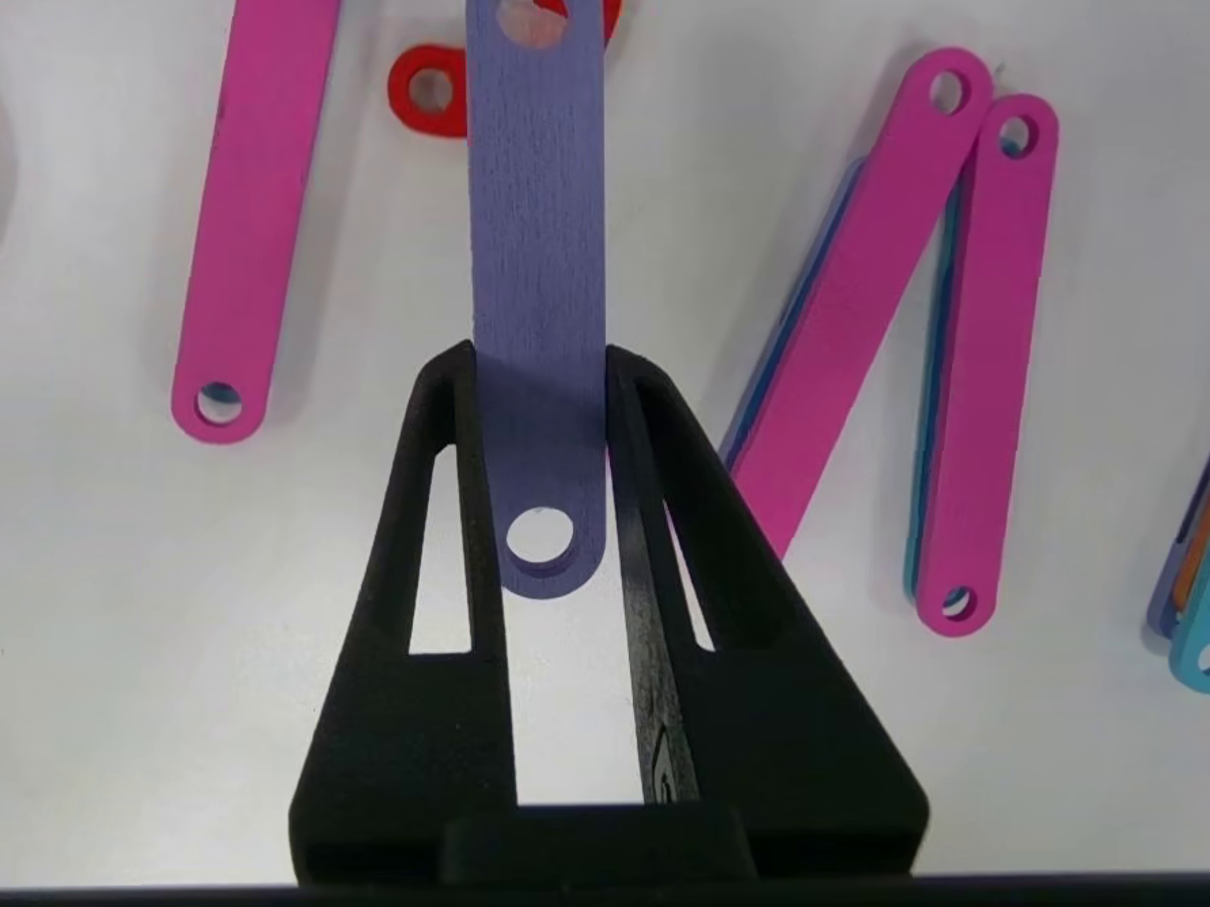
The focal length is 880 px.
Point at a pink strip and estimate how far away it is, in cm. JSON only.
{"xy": [257, 188], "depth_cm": 18.0}
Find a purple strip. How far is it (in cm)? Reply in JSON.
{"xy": [537, 269], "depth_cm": 12.0}
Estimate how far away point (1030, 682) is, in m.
0.236
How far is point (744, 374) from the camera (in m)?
0.209
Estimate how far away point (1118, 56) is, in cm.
20.5
